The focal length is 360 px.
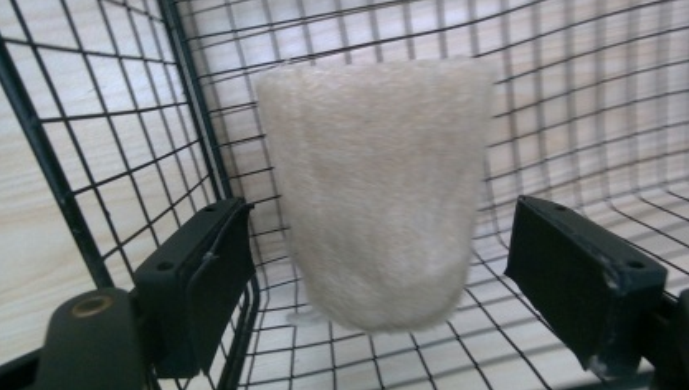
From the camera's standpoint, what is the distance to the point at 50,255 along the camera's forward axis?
0.15 metres

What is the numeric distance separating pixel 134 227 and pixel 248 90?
76 mm

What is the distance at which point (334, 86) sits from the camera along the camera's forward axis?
3.08 inches

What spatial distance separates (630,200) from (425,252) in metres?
0.14

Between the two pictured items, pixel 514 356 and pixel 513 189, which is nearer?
pixel 513 189

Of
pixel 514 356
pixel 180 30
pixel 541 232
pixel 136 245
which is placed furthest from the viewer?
pixel 514 356

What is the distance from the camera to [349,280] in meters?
0.10

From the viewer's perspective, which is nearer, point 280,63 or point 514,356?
point 280,63

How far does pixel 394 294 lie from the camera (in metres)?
0.10

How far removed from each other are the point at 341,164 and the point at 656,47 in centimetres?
15.5

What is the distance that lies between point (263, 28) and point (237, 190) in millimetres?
64

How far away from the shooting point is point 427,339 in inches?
7.11

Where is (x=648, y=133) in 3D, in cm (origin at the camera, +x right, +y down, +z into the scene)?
(13.6, -2.8, 15.9)

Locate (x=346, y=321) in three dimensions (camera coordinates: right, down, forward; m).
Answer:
(0.000, 0.036, 0.102)

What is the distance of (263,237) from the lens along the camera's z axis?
15.7 cm

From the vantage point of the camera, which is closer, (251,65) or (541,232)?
(541,232)

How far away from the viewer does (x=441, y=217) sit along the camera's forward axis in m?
0.09

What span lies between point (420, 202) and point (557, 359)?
16.6 centimetres

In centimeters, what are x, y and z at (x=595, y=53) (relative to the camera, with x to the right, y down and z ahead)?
(10.4, -5.8, 14.6)

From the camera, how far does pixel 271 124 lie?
8.8 cm

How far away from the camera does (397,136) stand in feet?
0.27

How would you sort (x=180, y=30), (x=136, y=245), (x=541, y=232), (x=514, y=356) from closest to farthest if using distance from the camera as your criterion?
(x=541, y=232), (x=180, y=30), (x=136, y=245), (x=514, y=356)

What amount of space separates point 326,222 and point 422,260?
0.03 meters
